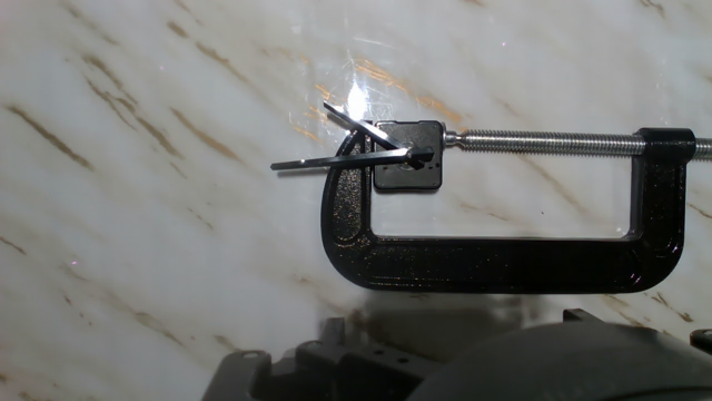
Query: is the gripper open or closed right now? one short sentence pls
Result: I can't tell for sure, since only part of the dark gripper shows at the bottom edge.
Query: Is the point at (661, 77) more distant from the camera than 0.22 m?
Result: Yes
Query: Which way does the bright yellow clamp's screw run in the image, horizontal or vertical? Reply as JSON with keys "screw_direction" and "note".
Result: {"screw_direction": "horizontal", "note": "the clamp is black, not bright yellow"}
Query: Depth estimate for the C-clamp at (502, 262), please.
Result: About 0.418 m
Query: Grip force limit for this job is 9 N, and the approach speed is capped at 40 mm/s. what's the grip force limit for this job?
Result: 9 N
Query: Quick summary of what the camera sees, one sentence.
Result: A black C-clamp and a small square black clock movement with two hands sit on a white marble-patterned surface with brown veins, with dark gripper hardware along the bottom edge.
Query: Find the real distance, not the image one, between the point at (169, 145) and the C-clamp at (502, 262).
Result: About 0.296 m
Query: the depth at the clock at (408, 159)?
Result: About 0.396 m
